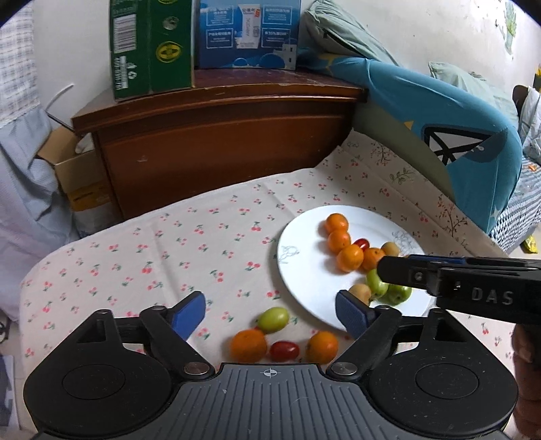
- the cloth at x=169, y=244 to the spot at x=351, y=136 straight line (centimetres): 37.1
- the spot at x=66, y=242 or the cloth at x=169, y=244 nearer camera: cloth at x=169, y=244
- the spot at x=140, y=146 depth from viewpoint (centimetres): 32.8
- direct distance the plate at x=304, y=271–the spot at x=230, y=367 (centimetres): 23.0
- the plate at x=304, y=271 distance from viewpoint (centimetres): 28.6
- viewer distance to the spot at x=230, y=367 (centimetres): 6.2
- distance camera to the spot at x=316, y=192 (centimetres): 41.7
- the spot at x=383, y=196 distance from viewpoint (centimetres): 39.1
